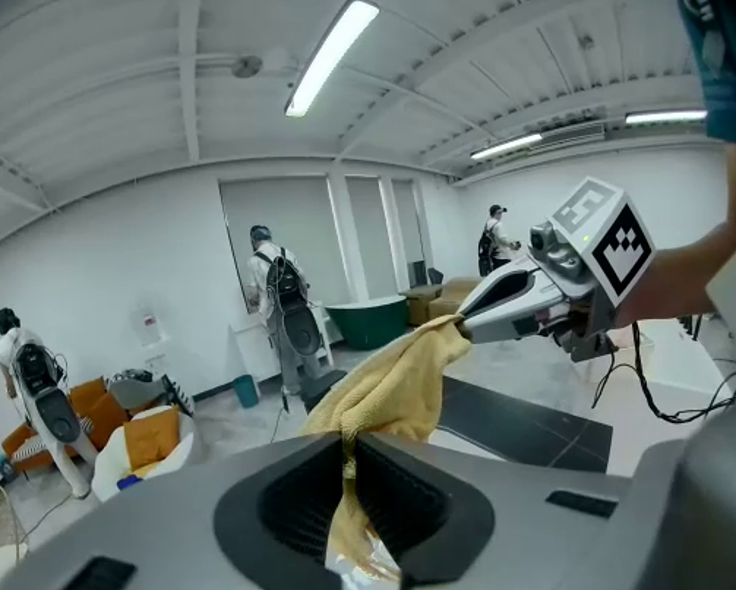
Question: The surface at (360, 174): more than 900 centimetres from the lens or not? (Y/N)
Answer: N.

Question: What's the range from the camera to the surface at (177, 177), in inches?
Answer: I'd say 80.1 inches.

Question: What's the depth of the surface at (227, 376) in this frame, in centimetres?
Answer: Around 240.3 centimetres.

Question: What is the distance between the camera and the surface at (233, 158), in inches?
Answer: 88.5 inches, roughly.

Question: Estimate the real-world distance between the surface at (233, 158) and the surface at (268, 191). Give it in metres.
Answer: 0.667 metres

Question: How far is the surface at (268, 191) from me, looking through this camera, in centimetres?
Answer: Estimated at 283.9 centimetres.

